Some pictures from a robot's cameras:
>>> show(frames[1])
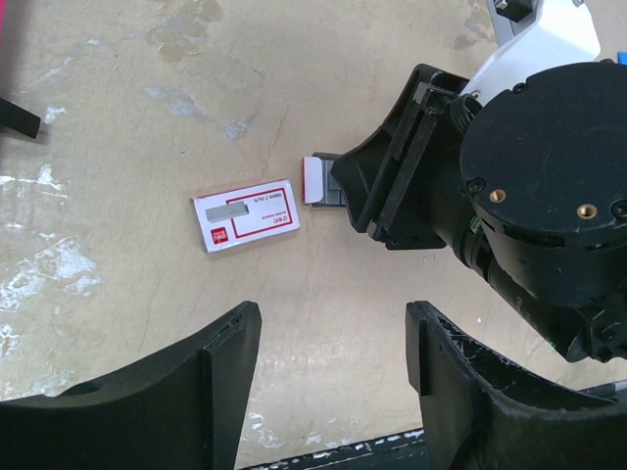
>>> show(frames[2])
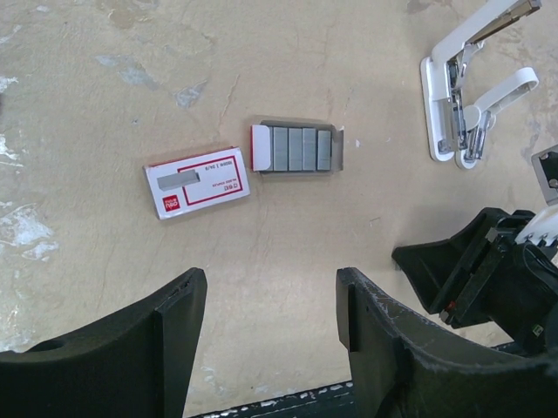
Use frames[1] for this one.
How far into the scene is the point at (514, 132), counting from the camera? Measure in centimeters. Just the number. 11.1
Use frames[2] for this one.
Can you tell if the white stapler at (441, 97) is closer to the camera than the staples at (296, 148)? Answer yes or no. No
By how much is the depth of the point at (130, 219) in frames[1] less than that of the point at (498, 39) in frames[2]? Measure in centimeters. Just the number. 13.2
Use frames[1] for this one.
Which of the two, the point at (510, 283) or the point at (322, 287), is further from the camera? point at (322, 287)
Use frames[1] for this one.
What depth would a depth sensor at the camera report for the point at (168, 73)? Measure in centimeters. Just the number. 29.1
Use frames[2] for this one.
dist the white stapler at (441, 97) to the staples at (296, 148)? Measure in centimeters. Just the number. 16.2
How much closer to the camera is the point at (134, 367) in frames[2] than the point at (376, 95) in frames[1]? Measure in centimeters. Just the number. 27.6
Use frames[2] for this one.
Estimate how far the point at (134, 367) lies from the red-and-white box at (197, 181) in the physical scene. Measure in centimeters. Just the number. 19.6
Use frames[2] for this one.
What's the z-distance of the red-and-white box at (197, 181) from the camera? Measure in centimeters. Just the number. 26.7
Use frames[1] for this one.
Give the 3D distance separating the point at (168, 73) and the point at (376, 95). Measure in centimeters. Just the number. 16.3
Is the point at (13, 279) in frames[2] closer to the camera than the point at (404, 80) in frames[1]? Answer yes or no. Yes
